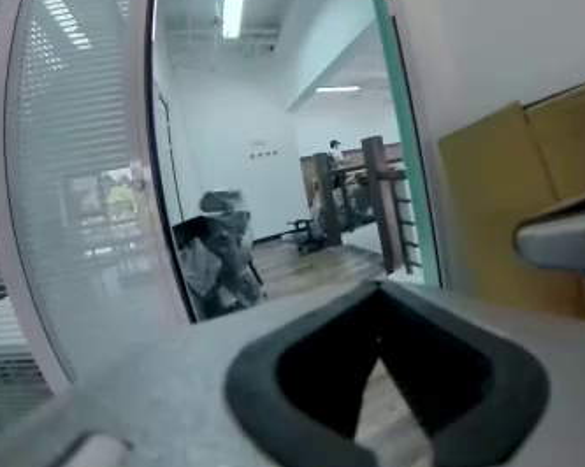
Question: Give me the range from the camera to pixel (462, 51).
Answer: It's about 0.68 m away.

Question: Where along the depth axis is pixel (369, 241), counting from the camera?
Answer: Approximately 3.12 m.

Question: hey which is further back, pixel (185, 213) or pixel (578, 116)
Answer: Pixel (185, 213) is farther.

